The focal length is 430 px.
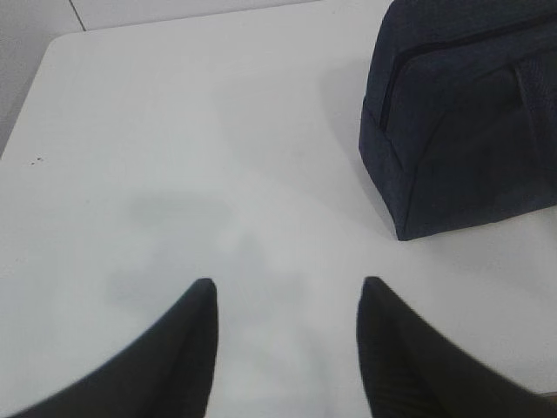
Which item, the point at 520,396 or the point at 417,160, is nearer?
the point at 520,396

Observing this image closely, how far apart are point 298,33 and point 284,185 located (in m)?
0.230

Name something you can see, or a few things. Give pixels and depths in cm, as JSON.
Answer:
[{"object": "bag", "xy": [461, 122], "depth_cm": 23.1}]

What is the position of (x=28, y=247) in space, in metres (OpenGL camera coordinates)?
(-0.207, -0.044, -0.357)

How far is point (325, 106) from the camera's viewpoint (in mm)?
424

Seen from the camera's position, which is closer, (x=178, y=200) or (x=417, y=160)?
(x=417, y=160)

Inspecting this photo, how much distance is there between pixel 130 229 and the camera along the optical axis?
35.8cm

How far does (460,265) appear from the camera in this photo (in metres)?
0.308

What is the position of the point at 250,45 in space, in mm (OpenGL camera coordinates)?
(-33, 173, -500)

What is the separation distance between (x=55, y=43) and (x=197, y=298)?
1.831 ft

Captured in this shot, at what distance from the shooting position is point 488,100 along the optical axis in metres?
0.222

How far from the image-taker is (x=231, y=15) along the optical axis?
0.546 m

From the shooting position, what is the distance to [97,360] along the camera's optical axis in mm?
294

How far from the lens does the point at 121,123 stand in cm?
44.0

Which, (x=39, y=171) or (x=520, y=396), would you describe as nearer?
(x=520, y=396)

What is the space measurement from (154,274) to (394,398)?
0.272 meters

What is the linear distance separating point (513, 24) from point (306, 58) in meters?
0.263

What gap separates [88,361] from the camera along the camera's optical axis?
29.4cm
